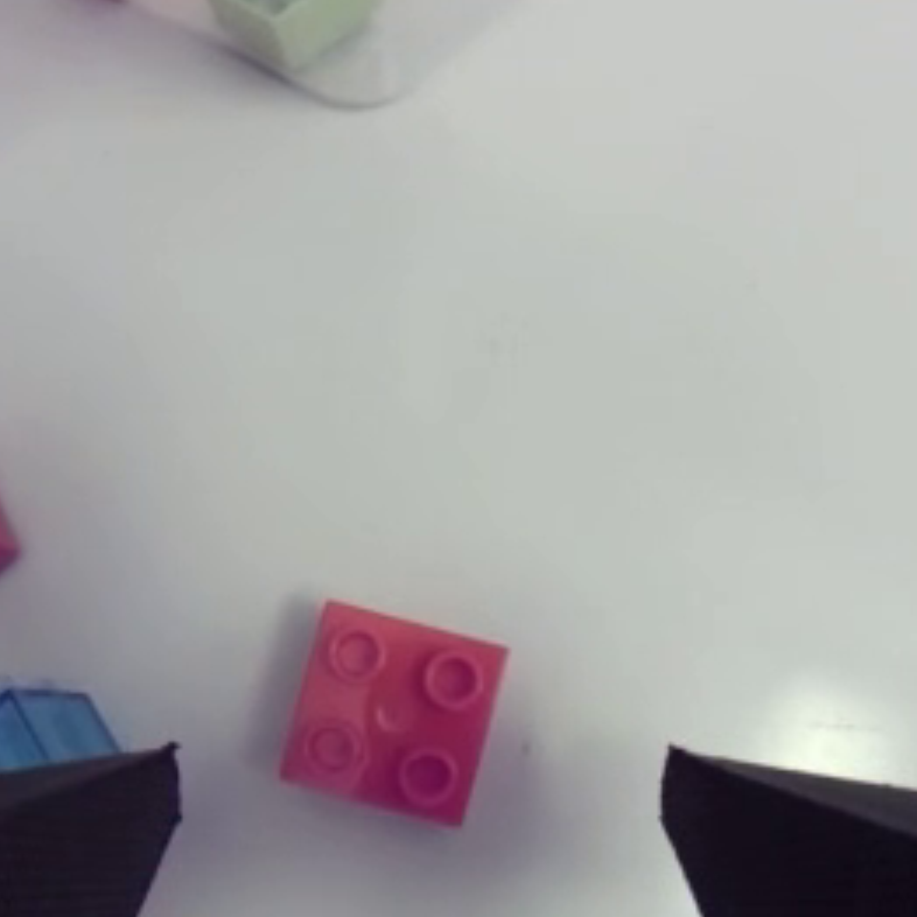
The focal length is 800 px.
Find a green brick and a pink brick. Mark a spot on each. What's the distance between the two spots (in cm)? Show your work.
Green brick: at (288, 15), depth ≈ 15.1 cm
Pink brick: at (404, 680), depth ≈ 12.9 cm
Offset across the image ≈ 14.9 cm
Depth offset = 15.1 - 12.9 = 2.2 cm
Distance = √(offset across the image² + depth offset²) = √(14.9² + 2.2²) = 15.1 cm
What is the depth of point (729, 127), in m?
0.169
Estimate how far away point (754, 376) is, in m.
0.157
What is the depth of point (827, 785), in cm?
7.4
